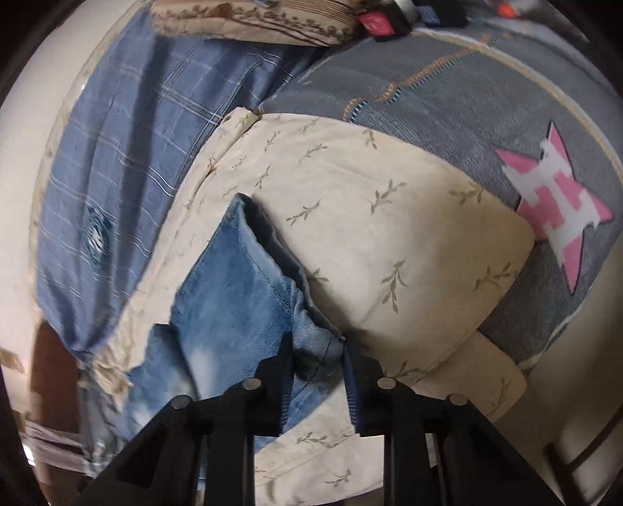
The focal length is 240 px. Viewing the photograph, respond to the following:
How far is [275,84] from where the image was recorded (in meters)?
0.33

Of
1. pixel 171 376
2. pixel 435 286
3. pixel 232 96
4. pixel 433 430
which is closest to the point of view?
pixel 433 430

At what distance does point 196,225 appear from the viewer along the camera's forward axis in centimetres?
24.5

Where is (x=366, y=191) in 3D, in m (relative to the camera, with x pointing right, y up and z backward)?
(0.029, 0.048, -0.132)

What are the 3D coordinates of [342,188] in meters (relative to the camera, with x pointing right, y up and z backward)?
(0.017, 0.053, -0.141)

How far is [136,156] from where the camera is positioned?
326 millimetres

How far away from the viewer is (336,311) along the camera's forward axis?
12.7cm

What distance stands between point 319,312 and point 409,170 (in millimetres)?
94

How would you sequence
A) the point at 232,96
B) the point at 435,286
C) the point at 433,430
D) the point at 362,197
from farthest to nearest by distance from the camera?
1. the point at 232,96
2. the point at 362,197
3. the point at 435,286
4. the point at 433,430

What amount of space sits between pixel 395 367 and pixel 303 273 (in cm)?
7.2

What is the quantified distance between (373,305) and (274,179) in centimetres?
13.3

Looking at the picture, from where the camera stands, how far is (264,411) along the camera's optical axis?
2.76 inches

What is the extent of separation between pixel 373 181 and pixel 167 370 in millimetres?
257

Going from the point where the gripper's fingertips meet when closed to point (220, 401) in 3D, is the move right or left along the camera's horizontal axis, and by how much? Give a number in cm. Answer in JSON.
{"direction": "left", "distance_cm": 3.4}

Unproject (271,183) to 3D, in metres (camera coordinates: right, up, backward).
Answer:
(-0.037, 0.075, -0.187)

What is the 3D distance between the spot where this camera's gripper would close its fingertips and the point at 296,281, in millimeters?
34

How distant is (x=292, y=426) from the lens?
0.425 ft

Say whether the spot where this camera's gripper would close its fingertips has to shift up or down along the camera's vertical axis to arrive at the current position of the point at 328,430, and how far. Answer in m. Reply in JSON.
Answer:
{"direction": "down", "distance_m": 0.056}

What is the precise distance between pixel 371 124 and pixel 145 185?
1.495ft

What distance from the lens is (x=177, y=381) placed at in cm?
19.2

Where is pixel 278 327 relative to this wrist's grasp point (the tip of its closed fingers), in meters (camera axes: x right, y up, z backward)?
(-0.023, 0.005, -0.007)

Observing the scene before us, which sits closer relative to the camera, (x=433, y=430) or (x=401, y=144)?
(x=433, y=430)

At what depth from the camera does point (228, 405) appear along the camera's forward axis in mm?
67

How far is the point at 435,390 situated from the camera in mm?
95

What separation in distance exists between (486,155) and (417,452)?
0.14 m

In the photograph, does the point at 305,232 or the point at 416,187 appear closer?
the point at 416,187

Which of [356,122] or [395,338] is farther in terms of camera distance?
[356,122]
